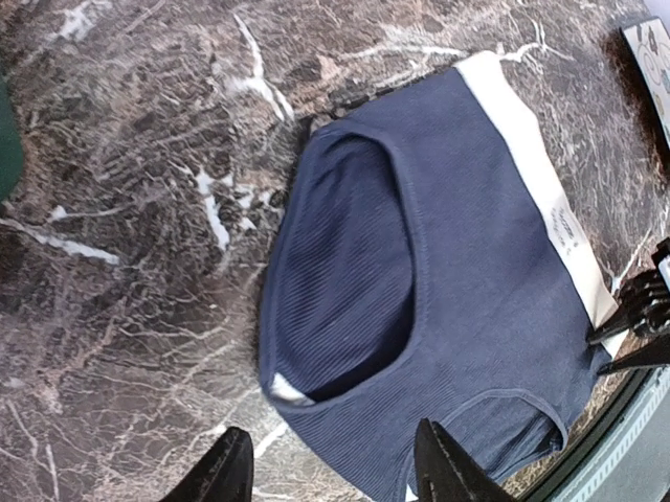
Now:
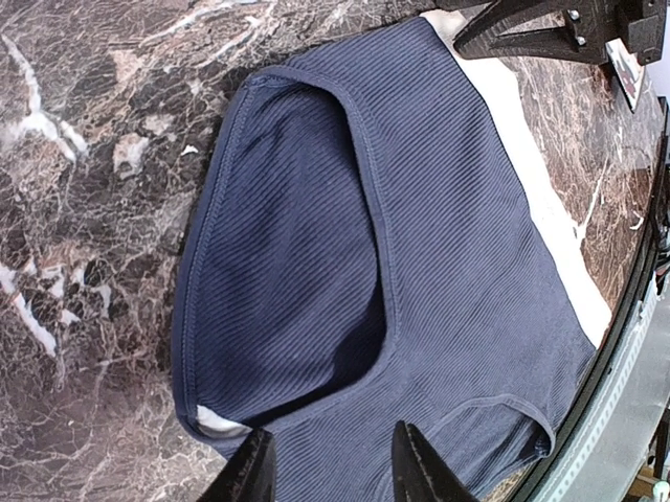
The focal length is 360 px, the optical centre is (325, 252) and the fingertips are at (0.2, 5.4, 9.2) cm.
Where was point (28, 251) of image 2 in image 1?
[230, 168]
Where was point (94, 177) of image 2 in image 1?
[294, 135]
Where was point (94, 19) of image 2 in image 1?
[307, 28]
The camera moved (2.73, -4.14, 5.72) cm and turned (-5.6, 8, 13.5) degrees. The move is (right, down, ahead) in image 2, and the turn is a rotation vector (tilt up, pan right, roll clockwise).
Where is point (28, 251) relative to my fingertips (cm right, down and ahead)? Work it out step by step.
In image 1: (230, 168)
Lens distortion: too large to triangulate
Depth by eye ≈ 9.8 cm
Right of the camera ≈ -10.6 cm
Down from the camera ≈ 0.0 cm
From the fingertips = (right, down, depth) - fingertips = (-10.6, 0.0, 9.8) - (0.2, 5.4, 9.2) = (-10.8, -5.4, 0.6) cm
Would the fingertips close on that exact spot? no
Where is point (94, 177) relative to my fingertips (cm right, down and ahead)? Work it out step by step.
In image 1: (294, 135)
Lens distortion: too large to triangulate
Depth by eye ≈ 10.7 cm
Right of the camera ≈ -8.2 cm
Down from the camera ≈ -2.7 cm
From the fingertips = (right, down, depth) - fingertips = (-8.2, -2.7, 10.7) - (0.2, 5.4, 9.2) = (-8.4, -8.1, 1.5) cm
Would the fingertips close on that exact spot? no
